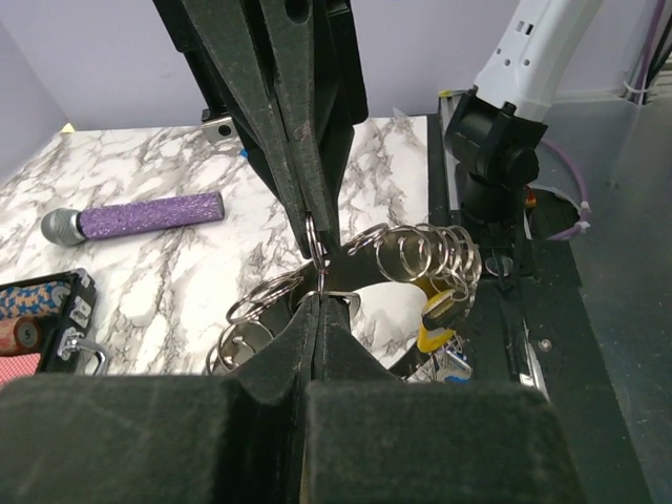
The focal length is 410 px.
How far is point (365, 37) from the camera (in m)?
0.653
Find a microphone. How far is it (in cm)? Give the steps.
Location: (138, 219)
Edge pixels: (42, 229), (224, 210)
Apparent size = sqrt((224 - 42)^2 + (229 - 210)^2) = 183 px
Actual size: about 23.7 cm
Distance = focal length * actual size / apparent size = 410 * 23.7 / 183 = 53.1 cm
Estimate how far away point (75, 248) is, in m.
0.557
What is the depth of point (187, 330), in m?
0.442
